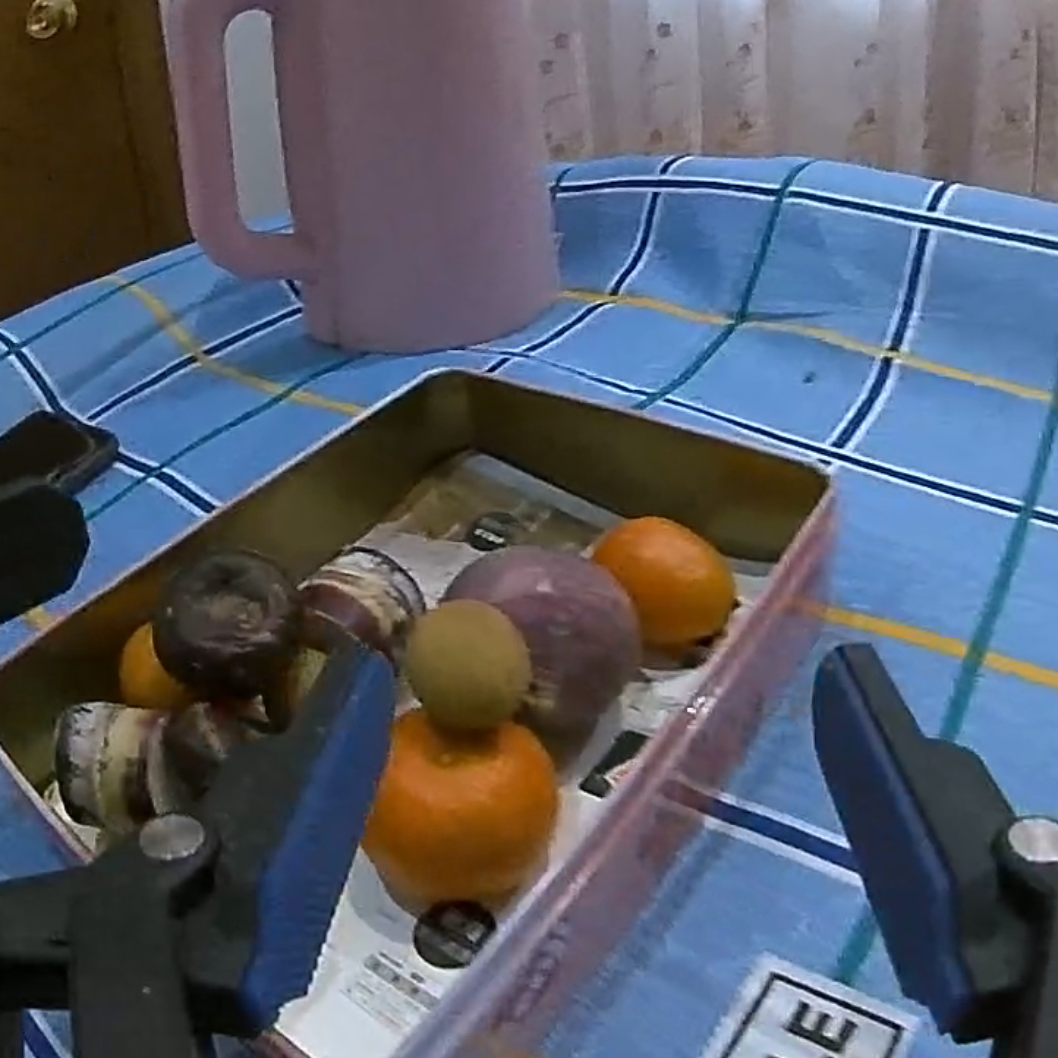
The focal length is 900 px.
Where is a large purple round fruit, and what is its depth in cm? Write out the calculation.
Position in the image: (564, 629)
Edges: (498, 548), (611, 711)
Size in pixels = √((611 - 498)² + (711 - 548)²) = 198 px
Real size ≈ 4.8 cm
Depth = focal length · real size / size in pixels = 900 · 4.8 / 198 = 21.8 cm
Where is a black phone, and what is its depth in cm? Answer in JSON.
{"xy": [37, 453], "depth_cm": 35.0}
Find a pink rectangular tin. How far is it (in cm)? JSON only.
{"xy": [676, 797], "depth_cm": 17.9}
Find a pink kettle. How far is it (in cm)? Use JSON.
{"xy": [374, 120], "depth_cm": 38.6}
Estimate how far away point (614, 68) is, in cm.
105.2
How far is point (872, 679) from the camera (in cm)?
10.3
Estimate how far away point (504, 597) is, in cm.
20.3
